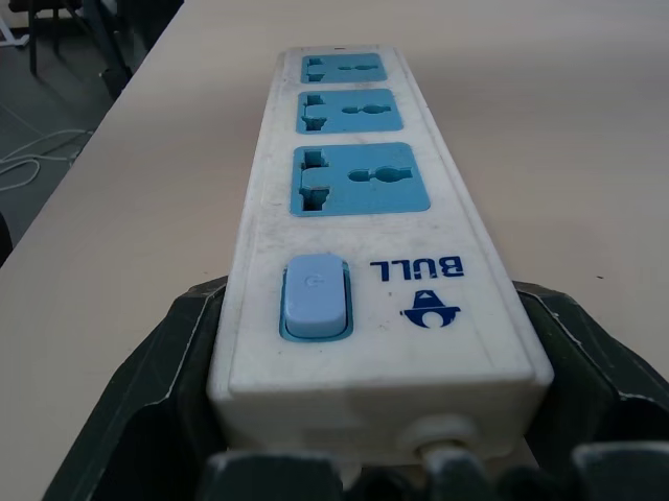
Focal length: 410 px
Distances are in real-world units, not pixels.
I'm wondering how far the point at (x=118, y=379) is from the point at (x=566, y=342).

6.8 cm.

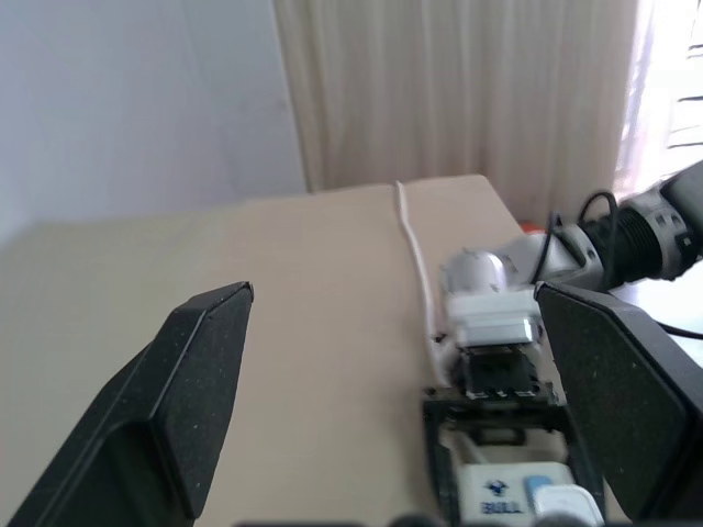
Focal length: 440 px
I'm wondering how far the point at (x=430, y=222) is from the point at (x=689, y=188).

30.0 cm.

